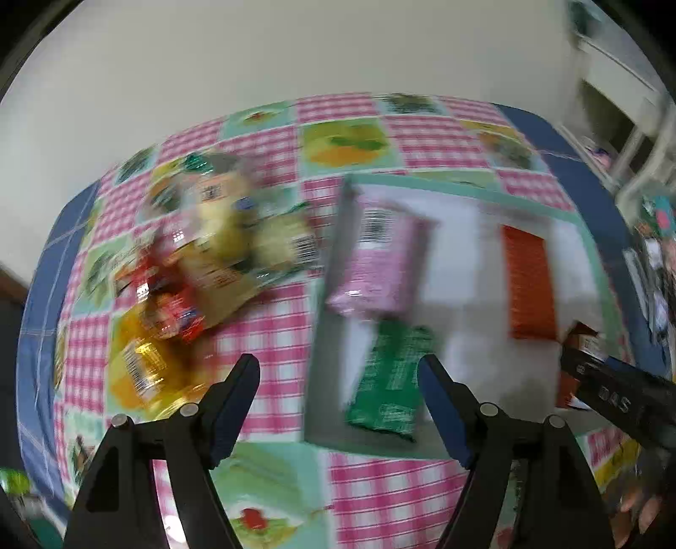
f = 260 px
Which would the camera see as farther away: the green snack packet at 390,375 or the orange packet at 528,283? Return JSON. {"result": "orange packet"}
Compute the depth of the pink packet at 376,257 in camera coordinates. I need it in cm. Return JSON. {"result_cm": 18.3}
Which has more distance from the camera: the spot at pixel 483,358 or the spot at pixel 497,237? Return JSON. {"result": "spot at pixel 497,237"}
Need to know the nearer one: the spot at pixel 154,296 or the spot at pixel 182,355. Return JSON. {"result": "spot at pixel 154,296"}
